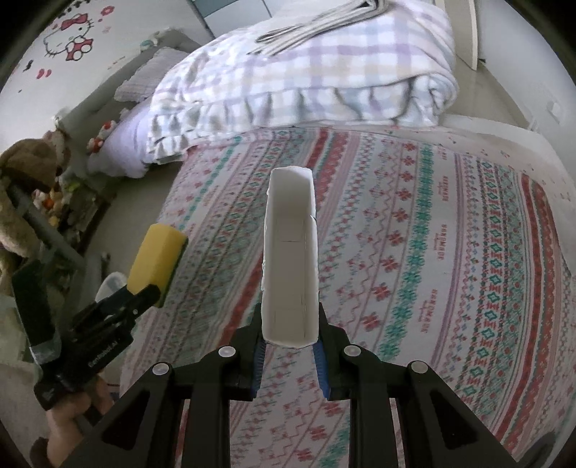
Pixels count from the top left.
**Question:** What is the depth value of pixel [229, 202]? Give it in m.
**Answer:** roughly 0.296 meters

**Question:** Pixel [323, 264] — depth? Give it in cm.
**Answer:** roughly 21.5 centimeters

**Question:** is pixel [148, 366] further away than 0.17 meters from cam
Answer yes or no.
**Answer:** yes

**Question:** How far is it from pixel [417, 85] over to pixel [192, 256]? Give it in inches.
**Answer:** roughly 13.9 inches

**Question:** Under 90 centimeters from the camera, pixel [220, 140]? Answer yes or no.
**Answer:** yes

